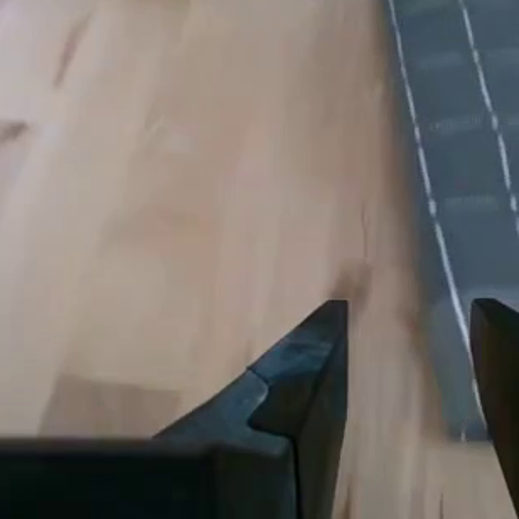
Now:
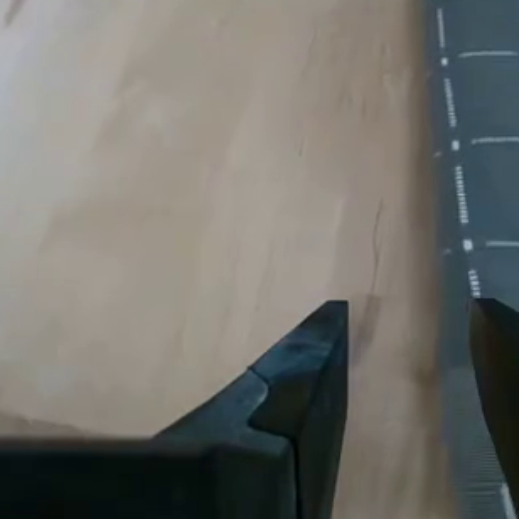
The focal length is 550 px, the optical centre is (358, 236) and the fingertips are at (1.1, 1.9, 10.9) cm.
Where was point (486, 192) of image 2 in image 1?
[444, 166]
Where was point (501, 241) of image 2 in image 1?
[458, 199]
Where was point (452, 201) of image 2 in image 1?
[418, 176]
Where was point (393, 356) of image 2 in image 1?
[386, 311]
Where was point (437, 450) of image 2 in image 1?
[429, 383]
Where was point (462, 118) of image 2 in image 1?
[420, 110]
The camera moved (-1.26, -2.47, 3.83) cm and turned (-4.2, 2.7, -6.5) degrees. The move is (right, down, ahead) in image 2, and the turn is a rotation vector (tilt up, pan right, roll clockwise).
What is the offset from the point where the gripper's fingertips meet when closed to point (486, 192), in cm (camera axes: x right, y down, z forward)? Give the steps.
In image 1: (444, 166)
Lens distortion: small
With the camera's turn undone = (444, 166) rotated by (4.2, -2.7, 6.5) degrees = (428, 134)
Parallax in x = 428 − 486 = -58 px
Pixels from centre = 428 − 358 = 70 px
Depth = (focal length × move right − pixels from centre × move ahead) ÷ parallax = (550 × (-1.26) − 70 × 3.83) ÷ (-58) = (-693 − 268.1) ÷ (-58) = -961.1 ÷ (-58) = 16.6 cm
Right of the camera = (x − centre x) × depth ÷ focal length = (486 − 358) × 16.6 ÷ 550 = 3.9 cm
Down from the camera = (y − centre y) × depth ÷ focal length = (192 − 236) × 16.6 ÷ 550 = -1.3 cm
From the fingertips = (right, down, depth) − fingertips = (3.9, -1.3, 16.6) − (1.1, 1.9, 10.9) = (2.8, -3.2, 5.7) cm
Between the fingers? no
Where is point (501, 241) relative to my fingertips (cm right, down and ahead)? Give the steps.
In image 1: (458, 199)
Lens distortion: small
With the camera's turn undone = (458, 199) rotated by (4.2, -2.7, 6.5) degrees = (438, 169)
Parallax in y = 169 − 241 = -72 px
Pixels from centre = 169 − 236 = -67 px
Depth = (focal length × move down − pixels from centre × move ahead) ÷ parallax = (550 × (-2.47) − (-67) × 3.83) ÷ (-72) = (-1358.5 − (-256.61)) ÷ (-72) = -1101.89 ÷ (-72) = 15.3 cm
Right of the camera = (x − centre x) × depth ÷ focal length = (501 − 358) × 15.3 ÷ 550 = 4.0 cm
Down from the camera = (y − centre y) × depth ÷ focal length = (241 − 236) × 15.3 ÷ 550 = 0.1 cm
From the fingertips = (right, down, depth) − fingertips = (4.0, 0.1, 15.3) − (1.1, 1.9, 10.9) = (2.9, -1.8, 4.4) cm
Between the fingers? no
